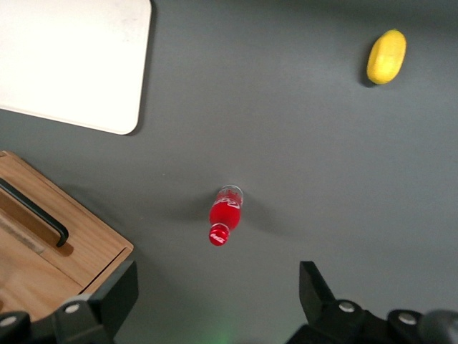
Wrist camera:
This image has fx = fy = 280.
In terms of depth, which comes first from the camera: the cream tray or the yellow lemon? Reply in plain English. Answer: Checking the cream tray against the yellow lemon, the one with less depth is the yellow lemon.
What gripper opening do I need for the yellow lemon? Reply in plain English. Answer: A grasp on the yellow lemon requires a jaw opening of about 5.6 cm.
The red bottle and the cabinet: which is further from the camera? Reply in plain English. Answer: Of the red bottle and the cabinet, the more distant from the viewpoint is the cabinet.
